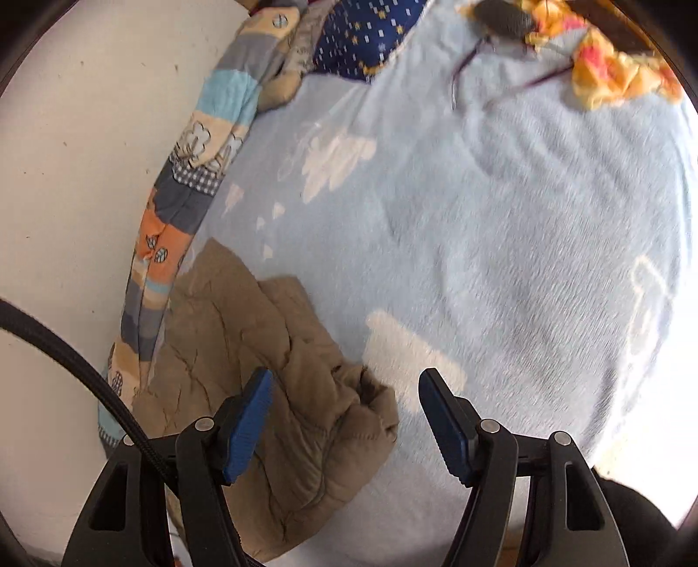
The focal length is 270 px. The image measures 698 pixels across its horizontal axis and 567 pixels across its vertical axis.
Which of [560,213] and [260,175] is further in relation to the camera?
[260,175]

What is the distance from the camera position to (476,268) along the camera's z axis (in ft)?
0.644

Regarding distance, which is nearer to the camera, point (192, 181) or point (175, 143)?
point (192, 181)

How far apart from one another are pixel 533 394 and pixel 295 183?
1.320 feet

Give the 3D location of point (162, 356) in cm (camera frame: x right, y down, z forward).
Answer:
(-24.1, 7.7, 29.2)

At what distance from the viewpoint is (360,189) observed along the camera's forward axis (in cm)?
29.5

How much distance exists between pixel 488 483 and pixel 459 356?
0.157 meters

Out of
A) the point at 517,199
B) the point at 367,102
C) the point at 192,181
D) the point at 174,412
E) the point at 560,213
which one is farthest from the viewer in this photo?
the point at 192,181

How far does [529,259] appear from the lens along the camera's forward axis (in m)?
0.167

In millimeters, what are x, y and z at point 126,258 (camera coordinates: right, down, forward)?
(-992, -182, 914)

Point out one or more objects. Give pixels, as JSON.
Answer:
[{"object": "orange cloth", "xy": [611, 66]}]

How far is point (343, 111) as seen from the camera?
1.184 ft

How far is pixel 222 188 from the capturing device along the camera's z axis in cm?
60.7

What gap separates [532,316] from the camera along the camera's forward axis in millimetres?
163

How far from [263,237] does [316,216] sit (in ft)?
0.395

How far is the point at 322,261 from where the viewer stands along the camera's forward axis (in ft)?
1.008

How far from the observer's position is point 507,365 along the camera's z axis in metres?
0.170

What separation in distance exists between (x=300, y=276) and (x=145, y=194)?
102.2 cm
